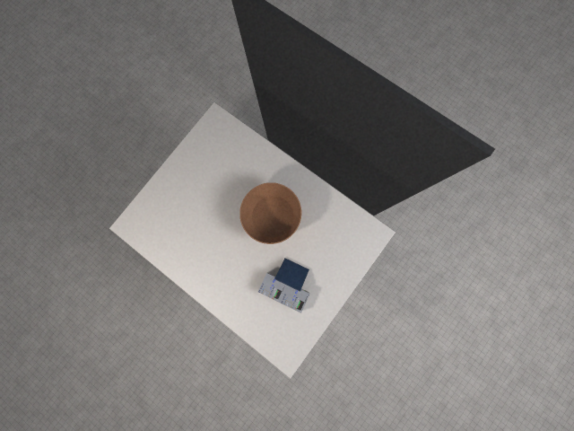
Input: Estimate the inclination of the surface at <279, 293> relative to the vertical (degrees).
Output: Approximately 90 deg
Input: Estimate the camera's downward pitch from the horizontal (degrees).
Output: Approximately 82 deg
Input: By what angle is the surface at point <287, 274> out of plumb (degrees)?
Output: Approximately 61 deg
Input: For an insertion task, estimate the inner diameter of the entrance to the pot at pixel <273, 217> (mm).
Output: Approximately 173 mm
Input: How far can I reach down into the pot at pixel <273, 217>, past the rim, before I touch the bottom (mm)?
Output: Approximately 76 mm
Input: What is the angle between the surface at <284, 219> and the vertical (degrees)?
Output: Approximately 90 deg
